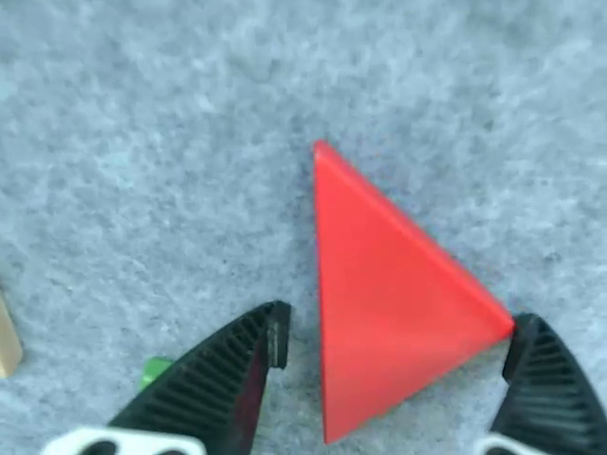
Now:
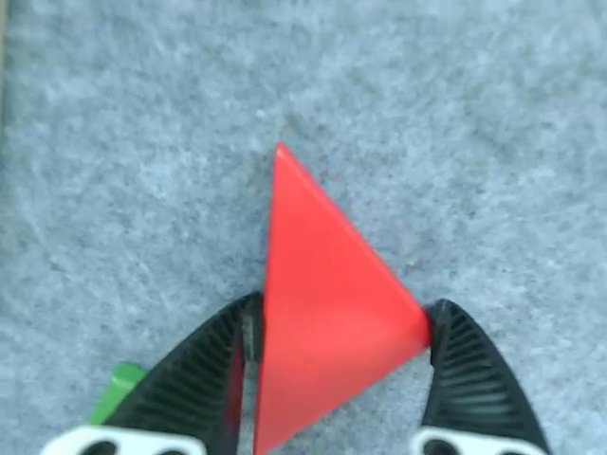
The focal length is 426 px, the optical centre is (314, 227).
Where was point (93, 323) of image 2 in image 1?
[113, 326]
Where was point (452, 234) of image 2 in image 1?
[470, 158]
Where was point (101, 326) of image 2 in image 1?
[122, 328]
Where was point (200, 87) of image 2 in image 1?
[124, 54]
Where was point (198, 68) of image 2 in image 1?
[114, 31]
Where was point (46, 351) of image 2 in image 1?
[80, 359]
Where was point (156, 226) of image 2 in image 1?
[135, 220]
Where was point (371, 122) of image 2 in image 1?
[335, 44]
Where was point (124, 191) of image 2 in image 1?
[90, 191]
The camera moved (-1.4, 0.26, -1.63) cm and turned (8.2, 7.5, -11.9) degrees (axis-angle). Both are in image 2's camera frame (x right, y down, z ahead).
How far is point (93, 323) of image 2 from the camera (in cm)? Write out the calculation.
Same point in image 1: (113, 326)
Lens distortion: small
Without the rotation = (113, 326) rotated by (-8.2, -7.5, 11.9) degrees = (5, 347)
Parallax in x = 5 - 93 = -88 px
Pixels from centre = 5 - 314 = -309 px
Depth = (focal length × move right - pixels from centre × move ahead) / parallax = (426 × (-1.4) - (-309) × (-1.63)) / (-88) = (-596.4 - 503.67) / (-88) = -1100.07 / (-88) = 12.5 cm
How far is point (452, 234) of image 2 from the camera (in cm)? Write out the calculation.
Same point in image 1: (470, 158)
Lens distortion: small
Without the rotation = (470, 158) rotated by (-8.2, -7.5, 11.9) degrees = (413, 247)
Parallax in x = 413 - 452 = -39 px
Pixels from centre = 413 - 314 = 99 px
Depth = (focal length × move right - pixels from centre × move ahead) / parallax = (426 × (-1.4) - 99 × (-1.63)) / (-39) = (-596.4 - (-161.37)) / (-39) = -435.03 / (-39) = 11.2 cm
